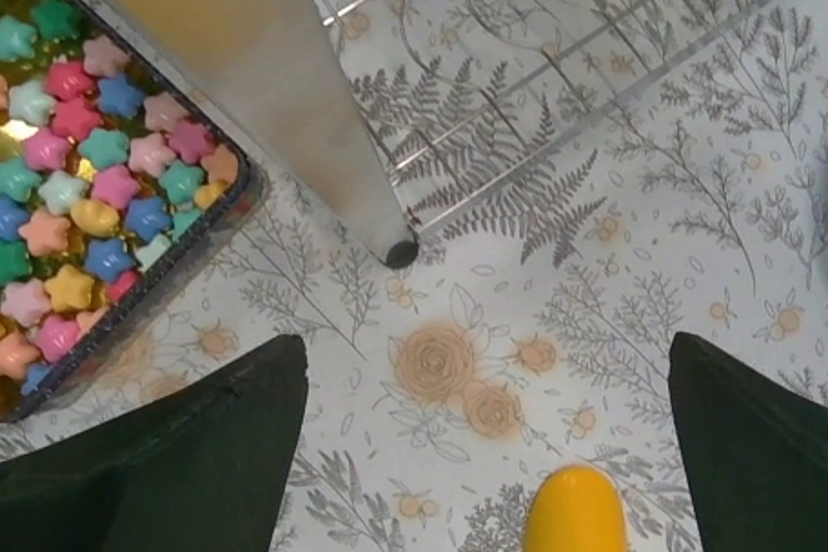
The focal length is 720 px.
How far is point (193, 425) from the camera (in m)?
0.094
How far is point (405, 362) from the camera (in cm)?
38.9
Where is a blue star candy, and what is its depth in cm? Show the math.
Position in the image: (108, 258)
Opposite edges: (87, 272), (124, 245)
Size in the image = √((124 − 87)² + (272 − 245)²) = 46 px
Actual size ≈ 2.3 cm
Distance from the camera = focal length × actual size ÷ size in the image = 720 × 2.3 ÷ 46 = 36.0 cm
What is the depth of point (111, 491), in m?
0.073
